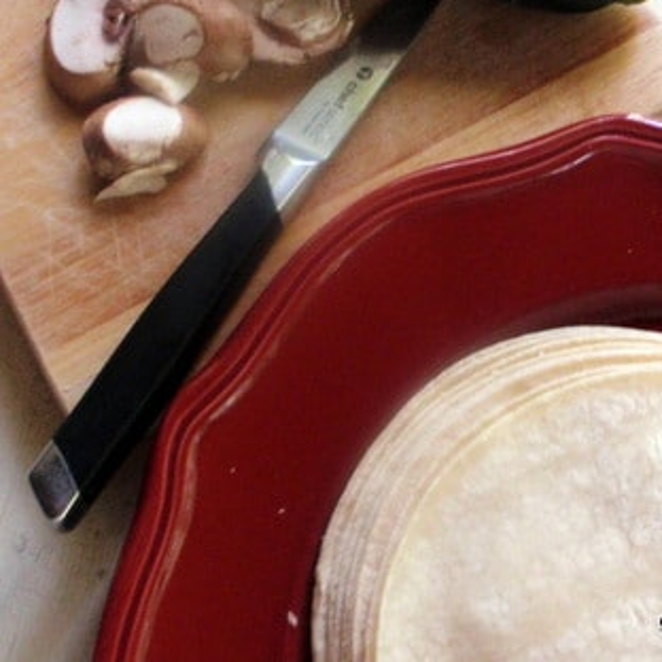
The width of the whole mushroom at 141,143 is 39 millimetres.
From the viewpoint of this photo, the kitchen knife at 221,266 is 587 millimetres away.
